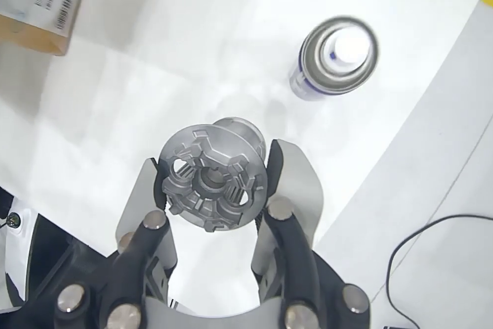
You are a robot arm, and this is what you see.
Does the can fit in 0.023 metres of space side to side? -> No
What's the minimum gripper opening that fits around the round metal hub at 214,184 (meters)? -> 0.048
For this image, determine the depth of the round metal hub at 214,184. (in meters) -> 0.118
